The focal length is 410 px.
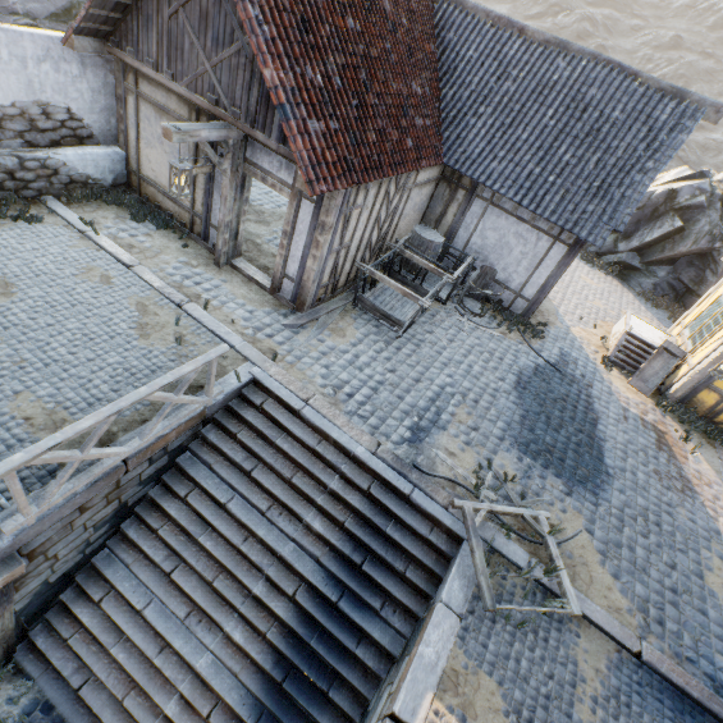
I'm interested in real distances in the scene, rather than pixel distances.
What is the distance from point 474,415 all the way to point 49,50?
10.9 meters

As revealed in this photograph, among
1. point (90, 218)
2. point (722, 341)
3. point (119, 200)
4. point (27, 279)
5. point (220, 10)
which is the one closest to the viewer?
point (220, 10)

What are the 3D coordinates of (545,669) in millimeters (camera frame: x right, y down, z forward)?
(2377, 3963, 5379)

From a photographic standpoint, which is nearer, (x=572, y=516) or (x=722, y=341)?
(x=572, y=516)

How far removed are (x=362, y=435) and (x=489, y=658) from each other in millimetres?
3418

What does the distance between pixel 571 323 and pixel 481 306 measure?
3.57 meters

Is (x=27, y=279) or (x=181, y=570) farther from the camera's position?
(x=27, y=279)

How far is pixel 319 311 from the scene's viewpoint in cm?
898

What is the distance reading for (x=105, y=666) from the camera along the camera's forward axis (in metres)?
6.14

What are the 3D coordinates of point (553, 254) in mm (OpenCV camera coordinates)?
(5027, -2824, 10586)

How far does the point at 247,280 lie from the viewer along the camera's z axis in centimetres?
910

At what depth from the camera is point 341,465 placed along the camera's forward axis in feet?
22.0

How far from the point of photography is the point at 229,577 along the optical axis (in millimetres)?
6432

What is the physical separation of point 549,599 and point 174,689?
5554 millimetres

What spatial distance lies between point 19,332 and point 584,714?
9438 millimetres

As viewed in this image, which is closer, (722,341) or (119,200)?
(119,200)

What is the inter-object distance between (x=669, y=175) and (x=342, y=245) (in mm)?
18840

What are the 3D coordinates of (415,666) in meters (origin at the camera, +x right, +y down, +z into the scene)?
(0.64, 3.58, 4.93)

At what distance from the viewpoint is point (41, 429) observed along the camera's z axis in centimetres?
546

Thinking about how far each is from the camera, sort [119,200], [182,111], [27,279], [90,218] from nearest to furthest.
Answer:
[27,279] < [182,111] < [90,218] < [119,200]

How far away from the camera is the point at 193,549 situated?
258 inches

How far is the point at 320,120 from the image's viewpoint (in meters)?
6.43

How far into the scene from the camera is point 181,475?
691 centimetres
